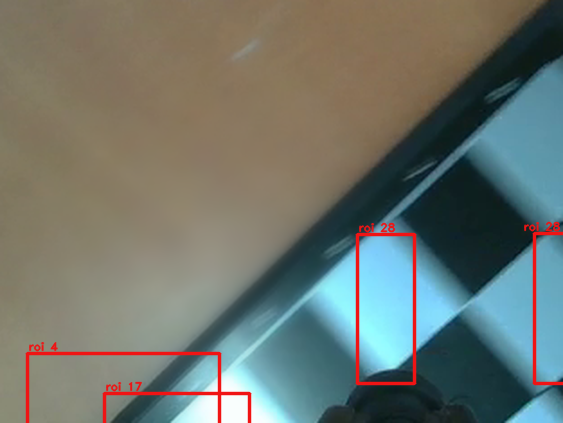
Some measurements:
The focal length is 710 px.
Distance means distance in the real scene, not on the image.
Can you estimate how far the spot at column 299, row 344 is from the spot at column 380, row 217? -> 45 mm.
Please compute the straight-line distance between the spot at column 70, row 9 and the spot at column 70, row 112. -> 34 mm.
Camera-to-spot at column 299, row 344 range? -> 209 mm.
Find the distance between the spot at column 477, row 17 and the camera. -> 199 mm.
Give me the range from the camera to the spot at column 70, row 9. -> 244 mm.
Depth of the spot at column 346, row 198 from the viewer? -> 204 mm.
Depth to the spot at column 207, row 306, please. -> 235 mm.
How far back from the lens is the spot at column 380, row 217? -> 198 mm.
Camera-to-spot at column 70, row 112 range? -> 247 mm.
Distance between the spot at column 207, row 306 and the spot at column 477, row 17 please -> 124 mm.
